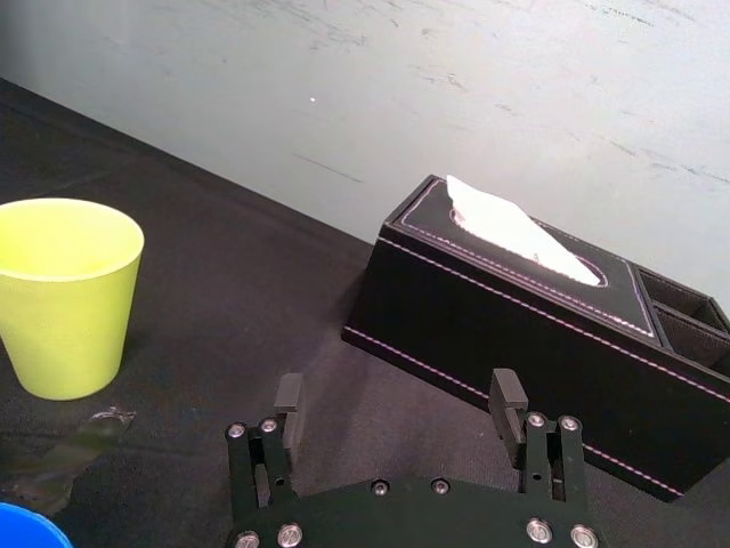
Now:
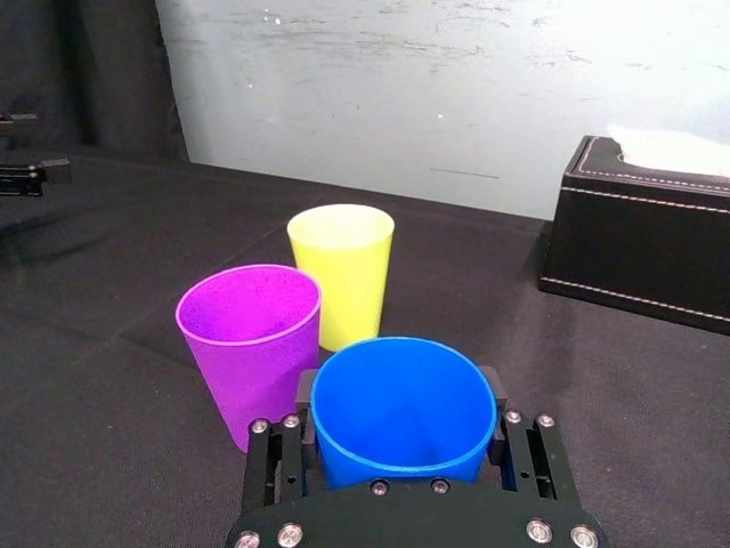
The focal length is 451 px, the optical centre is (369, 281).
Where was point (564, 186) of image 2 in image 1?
[381, 236]
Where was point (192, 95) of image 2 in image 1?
out of view
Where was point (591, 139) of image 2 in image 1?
[434, 182]
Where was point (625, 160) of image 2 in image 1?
[455, 218]
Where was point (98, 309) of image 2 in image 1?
out of view
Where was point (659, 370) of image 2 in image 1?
[430, 460]
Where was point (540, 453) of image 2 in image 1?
on the gripper
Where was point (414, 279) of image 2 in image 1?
[202, 298]
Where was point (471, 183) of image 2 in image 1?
[332, 180]
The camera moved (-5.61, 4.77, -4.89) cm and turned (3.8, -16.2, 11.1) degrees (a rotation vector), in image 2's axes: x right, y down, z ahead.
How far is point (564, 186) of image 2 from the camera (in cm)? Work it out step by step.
In image 1: (381, 236)
Lens distortion: small
Corrected for the turn = (381, 236) rotated by (-3.8, 16.2, -11.1) degrees = (505, 250)
Parallax in y = 250 - 186 = 64 px
Pixels from centre = 250 - 281 = -31 px
Depth = (focal length × move down - pixels from centre × move ahead) / parallax = (451 × 4.77 - (-31) × (-4.89)) / 64 = (2151.27 - 151.59) / 64 = 1999.68 / 64 = 31.2 cm
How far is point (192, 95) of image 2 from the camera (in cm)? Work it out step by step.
In image 1: out of view, so can't triangulate
Depth by eye ≈ 96.3 cm
